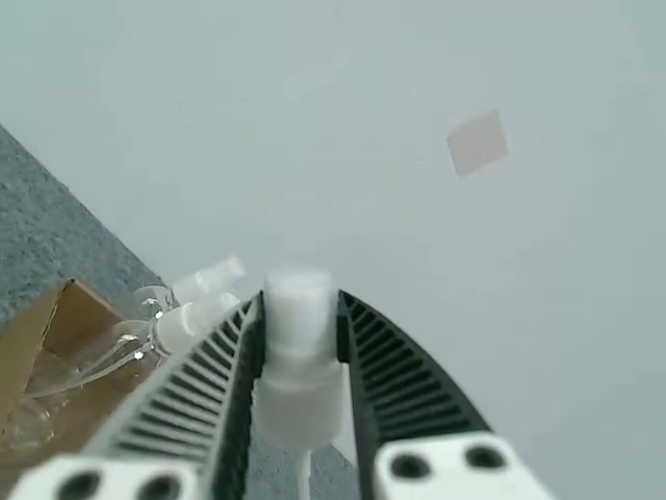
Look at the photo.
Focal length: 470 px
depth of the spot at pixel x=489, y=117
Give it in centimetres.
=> Depth: 49.7 cm.
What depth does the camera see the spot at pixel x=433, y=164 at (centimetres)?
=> Roughly 49.8 cm from the viewpoint.
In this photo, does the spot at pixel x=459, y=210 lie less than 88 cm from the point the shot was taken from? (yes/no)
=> Yes
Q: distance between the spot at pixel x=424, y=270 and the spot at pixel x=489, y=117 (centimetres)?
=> roughly 18.1 cm
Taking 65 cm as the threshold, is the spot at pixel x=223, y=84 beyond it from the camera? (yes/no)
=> No
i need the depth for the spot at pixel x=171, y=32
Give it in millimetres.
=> 422 mm from the camera.
